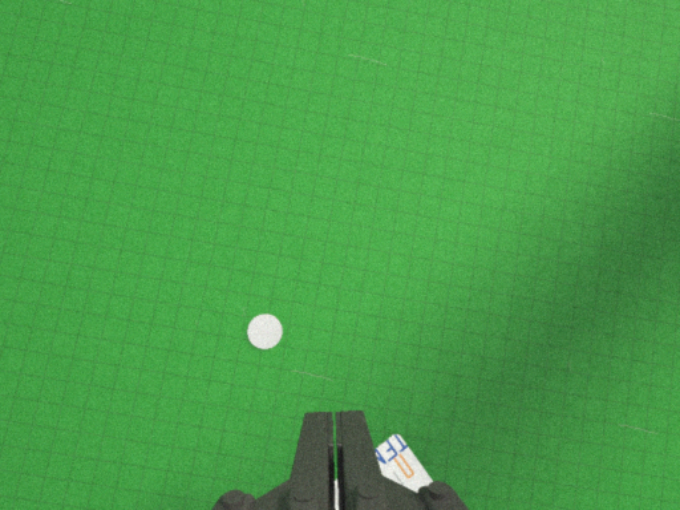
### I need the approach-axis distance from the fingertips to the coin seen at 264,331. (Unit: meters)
0.100

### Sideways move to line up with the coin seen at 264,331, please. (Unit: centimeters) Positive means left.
+3.5

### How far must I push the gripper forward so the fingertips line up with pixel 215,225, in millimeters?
114

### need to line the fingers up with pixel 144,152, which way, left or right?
left

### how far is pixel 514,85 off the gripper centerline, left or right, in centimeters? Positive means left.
-10.7

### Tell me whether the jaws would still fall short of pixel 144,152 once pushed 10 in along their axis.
no

